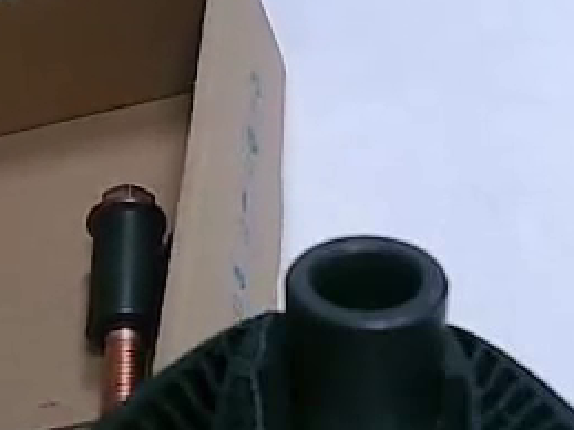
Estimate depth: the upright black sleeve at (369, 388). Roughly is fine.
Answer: 12 centimeters
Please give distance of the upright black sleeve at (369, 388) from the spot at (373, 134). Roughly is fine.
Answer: 16 centimeters
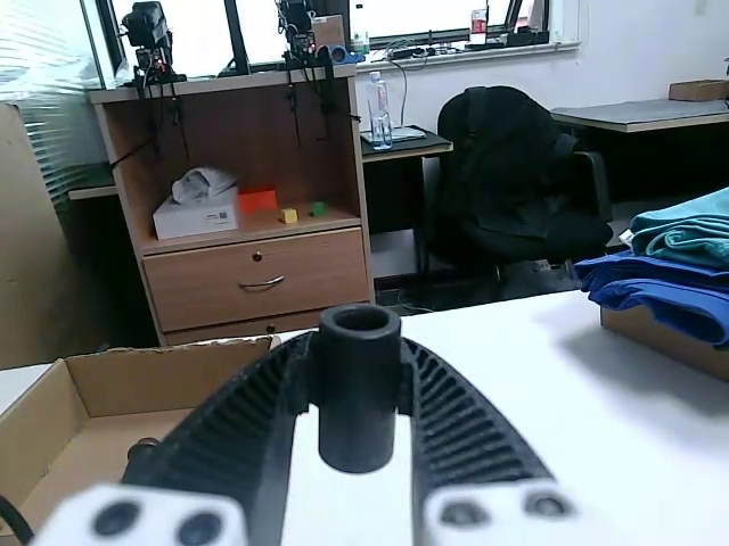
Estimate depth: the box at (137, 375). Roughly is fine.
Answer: 34 centimeters
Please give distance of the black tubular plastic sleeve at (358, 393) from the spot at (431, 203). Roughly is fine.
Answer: 140 centimeters
